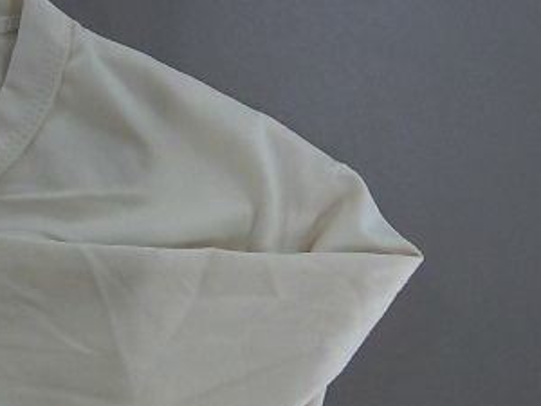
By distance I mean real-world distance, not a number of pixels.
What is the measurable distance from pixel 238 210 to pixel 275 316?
0.131 ft

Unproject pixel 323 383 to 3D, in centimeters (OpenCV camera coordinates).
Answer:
(1.9, 6.3, 29.3)

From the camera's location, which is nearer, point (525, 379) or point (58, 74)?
point (58, 74)

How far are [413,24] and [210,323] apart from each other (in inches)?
5.85

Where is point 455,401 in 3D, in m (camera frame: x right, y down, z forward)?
(0.069, 0.074, 0.312)

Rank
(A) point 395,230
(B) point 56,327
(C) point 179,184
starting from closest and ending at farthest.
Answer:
(B) point 56,327 < (C) point 179,184 < (A) point 395,230

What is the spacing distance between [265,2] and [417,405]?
0.162m

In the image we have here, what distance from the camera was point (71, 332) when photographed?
277 mm

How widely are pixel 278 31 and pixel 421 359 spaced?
136 mm

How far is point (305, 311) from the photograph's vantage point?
11.84 inches

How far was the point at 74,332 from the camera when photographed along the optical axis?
27.8 cm

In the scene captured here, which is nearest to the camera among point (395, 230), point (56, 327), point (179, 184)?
point (56, 327)

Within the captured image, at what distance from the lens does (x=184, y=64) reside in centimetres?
30.8

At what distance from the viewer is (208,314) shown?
292mm

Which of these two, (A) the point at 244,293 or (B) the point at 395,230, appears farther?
(B) the point at 395,230

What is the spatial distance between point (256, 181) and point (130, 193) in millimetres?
46

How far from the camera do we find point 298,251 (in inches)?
12.06

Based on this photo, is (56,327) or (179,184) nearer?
(56,327)

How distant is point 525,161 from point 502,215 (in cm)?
2.7

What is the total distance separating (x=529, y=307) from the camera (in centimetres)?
33.0

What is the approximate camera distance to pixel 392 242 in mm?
317

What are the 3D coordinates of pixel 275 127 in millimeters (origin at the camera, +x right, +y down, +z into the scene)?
(2, -28, 313)

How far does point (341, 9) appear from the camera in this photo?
1.091 feet
